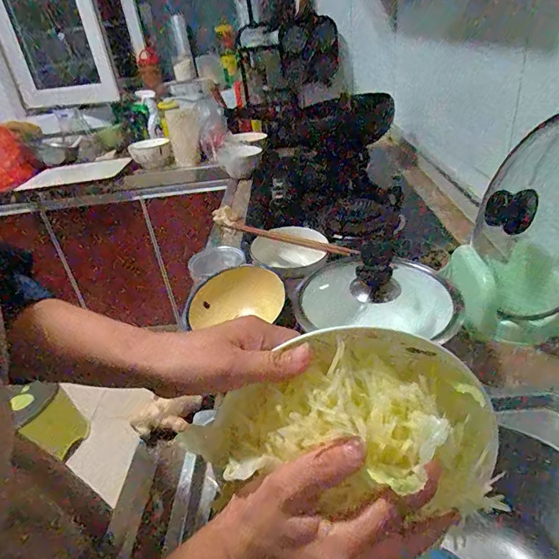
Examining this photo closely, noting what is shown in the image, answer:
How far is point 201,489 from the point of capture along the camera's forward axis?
41.3cm

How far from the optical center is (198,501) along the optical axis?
0.408 m

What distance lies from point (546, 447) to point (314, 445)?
309 mm

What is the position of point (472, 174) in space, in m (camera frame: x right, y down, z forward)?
(0.364, -0.198, 0.772)

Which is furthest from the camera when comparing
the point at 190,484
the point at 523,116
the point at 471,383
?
the point at 523,116

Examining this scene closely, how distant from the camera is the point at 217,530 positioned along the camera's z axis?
0.816 feet

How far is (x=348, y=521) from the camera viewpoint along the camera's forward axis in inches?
9.26

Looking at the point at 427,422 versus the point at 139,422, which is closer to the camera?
the point at 427,422

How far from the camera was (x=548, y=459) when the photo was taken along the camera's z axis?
1.368 ft

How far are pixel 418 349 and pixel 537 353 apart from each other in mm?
313

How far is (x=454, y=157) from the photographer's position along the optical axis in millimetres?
800

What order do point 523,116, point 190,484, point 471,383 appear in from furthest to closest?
point 523,116, point 190,484, point 471,383

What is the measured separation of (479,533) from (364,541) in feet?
1.089

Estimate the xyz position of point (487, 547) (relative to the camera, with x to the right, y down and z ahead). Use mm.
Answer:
(238, 306, 468)

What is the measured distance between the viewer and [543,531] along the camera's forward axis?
17.03 inches

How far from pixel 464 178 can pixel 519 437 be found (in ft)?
1.743

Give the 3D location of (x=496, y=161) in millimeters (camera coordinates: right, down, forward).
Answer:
(367, -199, 693)

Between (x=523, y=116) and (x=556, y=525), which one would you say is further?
(x=523, y=116)

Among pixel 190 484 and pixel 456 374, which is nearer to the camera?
pixel 456 374

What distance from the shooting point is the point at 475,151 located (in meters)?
0.726

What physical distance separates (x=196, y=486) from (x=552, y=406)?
0.381 m

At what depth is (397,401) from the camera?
0.255 metres

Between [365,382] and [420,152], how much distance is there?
75.6 centimetres
